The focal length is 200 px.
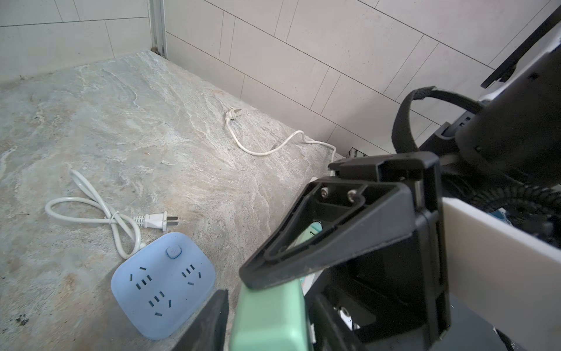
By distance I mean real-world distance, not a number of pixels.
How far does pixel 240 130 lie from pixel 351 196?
45.8cm

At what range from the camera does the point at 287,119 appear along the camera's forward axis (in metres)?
0.678

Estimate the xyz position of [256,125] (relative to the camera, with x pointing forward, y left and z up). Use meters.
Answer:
(0.560, 0.043, 0.163)

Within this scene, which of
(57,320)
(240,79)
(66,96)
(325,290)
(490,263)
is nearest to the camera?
(490,263)

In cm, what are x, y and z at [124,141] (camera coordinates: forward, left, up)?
(38.4, 28.8, 8.3)

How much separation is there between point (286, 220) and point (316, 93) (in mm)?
569

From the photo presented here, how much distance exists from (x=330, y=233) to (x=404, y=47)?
1.900 ft

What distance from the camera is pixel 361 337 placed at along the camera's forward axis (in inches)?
3.84

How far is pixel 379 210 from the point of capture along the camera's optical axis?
8.6cm

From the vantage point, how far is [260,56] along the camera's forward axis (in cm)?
59.2

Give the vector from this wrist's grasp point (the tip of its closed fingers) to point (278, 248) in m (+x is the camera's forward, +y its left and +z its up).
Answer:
(0.010, -0.005, 0.020)

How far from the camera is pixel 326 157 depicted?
1.862 ft

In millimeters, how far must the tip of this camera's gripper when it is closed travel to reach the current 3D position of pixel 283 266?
22

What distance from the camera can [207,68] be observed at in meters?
0.674

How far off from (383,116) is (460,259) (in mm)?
569

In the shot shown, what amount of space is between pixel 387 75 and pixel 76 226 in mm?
701

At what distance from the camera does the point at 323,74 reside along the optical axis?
0.559 metres

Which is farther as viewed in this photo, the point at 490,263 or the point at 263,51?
the point at 263,51

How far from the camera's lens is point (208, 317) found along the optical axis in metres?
0.072

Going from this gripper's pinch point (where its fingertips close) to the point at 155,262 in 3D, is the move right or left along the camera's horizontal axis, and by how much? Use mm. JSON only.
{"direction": "left", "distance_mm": 145}

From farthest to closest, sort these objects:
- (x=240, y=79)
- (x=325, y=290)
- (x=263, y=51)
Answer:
(x=240, y=79) > (x=263, y=51) > (x=325, y=290)

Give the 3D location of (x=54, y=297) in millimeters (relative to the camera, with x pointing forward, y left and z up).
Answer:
(224, 249, -118)

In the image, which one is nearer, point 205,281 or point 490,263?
point 490,263

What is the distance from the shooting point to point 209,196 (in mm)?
369

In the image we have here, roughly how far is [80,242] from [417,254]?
371 millimetres

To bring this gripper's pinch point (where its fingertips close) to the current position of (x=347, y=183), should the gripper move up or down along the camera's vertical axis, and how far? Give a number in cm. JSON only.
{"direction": "up", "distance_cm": 5.2}

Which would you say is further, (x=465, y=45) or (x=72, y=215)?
(x=465, y=45)
